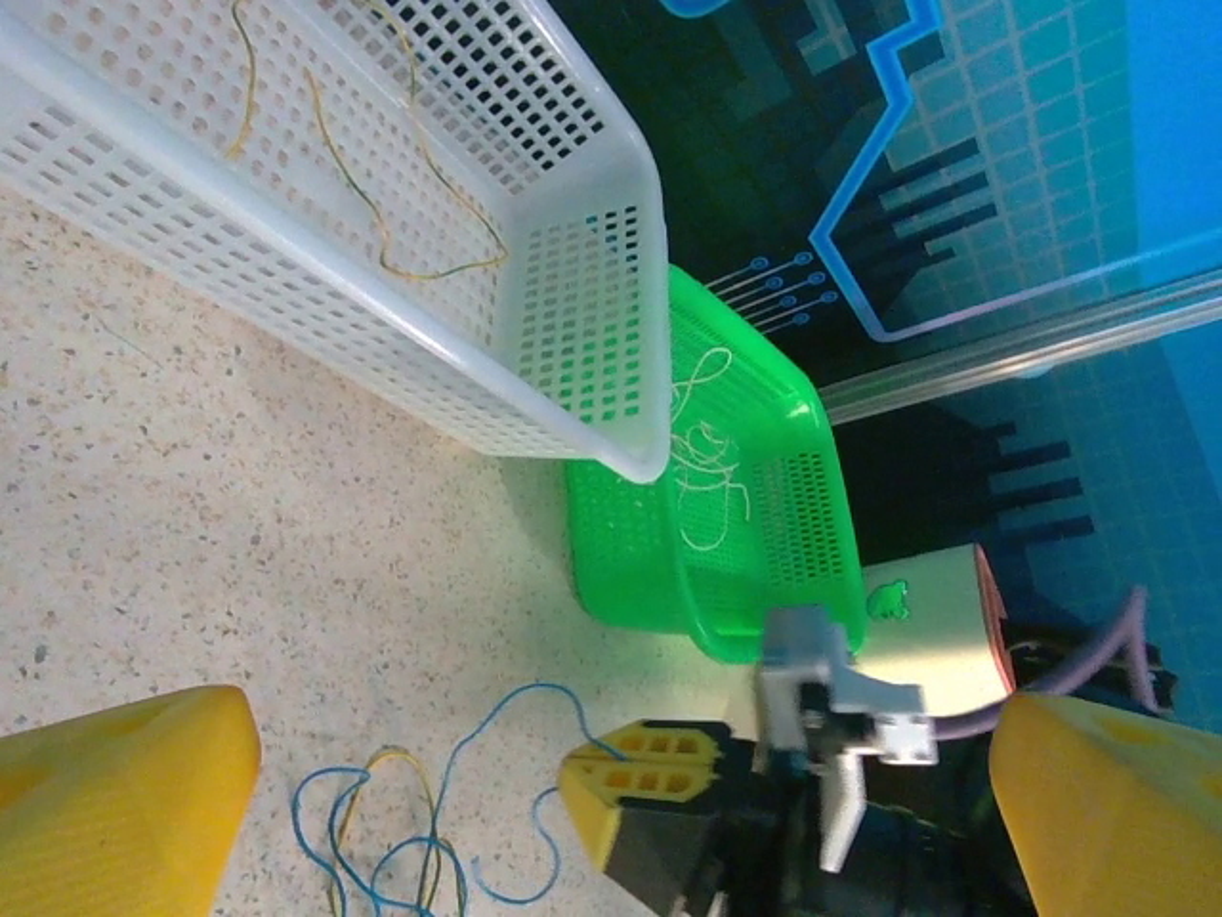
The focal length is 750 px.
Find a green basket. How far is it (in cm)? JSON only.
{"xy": [673, 558], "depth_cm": 40.7}
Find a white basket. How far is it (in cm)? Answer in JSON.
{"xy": [537, 354], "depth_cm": 46.6}
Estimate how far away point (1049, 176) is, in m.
0.638
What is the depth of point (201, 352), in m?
0.309
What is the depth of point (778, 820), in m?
0.265
